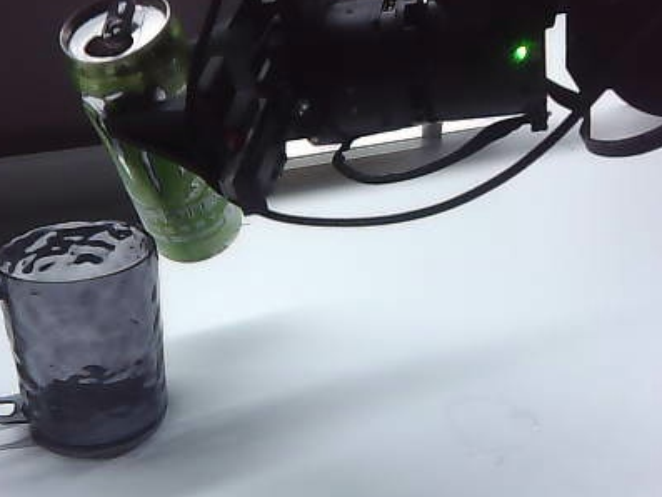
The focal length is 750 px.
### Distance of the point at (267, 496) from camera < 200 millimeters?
no

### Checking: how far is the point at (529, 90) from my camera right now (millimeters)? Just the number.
324

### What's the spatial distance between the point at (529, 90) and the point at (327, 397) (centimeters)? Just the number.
19.3

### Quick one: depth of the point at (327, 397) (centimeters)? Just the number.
41.8

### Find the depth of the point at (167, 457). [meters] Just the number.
0.367

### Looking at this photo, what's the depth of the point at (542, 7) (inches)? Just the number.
12.2

